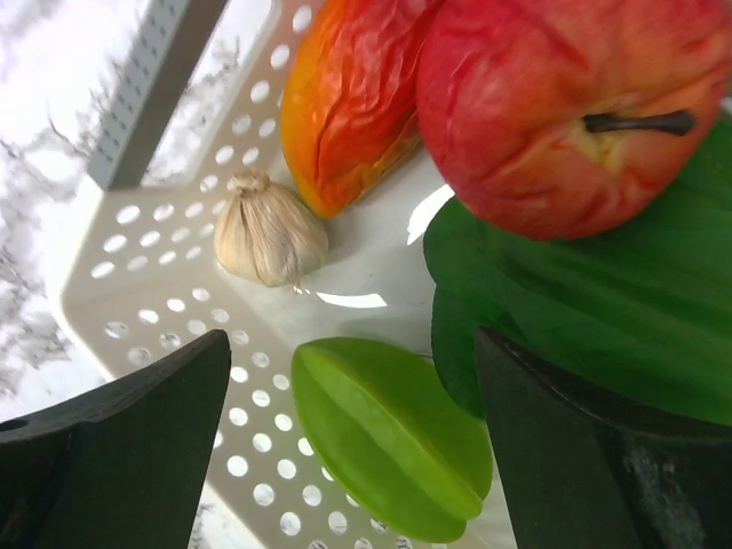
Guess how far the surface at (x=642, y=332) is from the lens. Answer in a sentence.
Measured from the camera, the surface at (x=642, y=332) is 10.7 cm away.
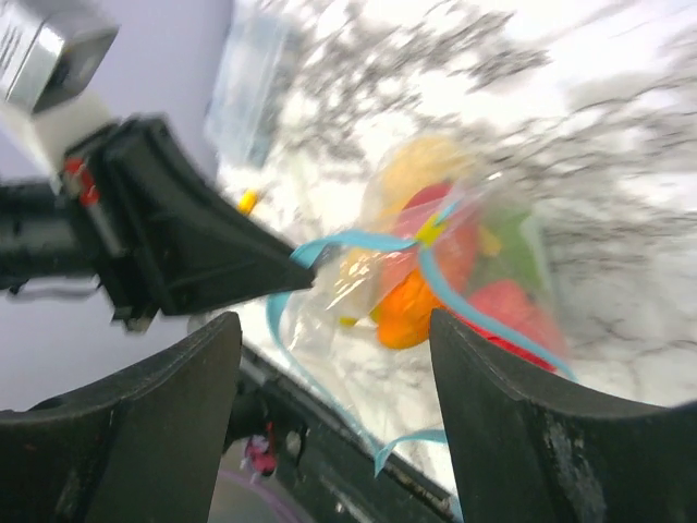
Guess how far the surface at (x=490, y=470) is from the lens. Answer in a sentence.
Measured from the camera, the surface at (x=490, y=470) is 8.4 cm away.
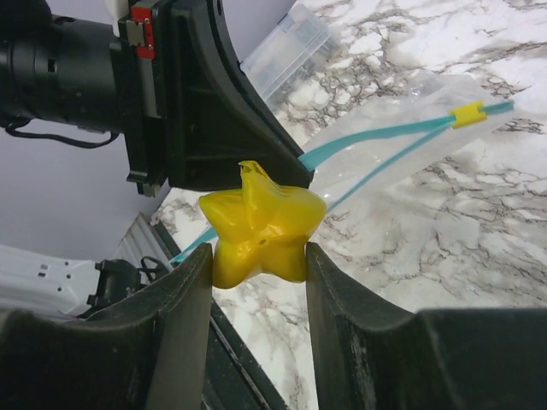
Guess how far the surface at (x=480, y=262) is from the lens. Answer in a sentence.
Measured from the camera, the surface at (x=480, y=262) is 30.3 cm away.
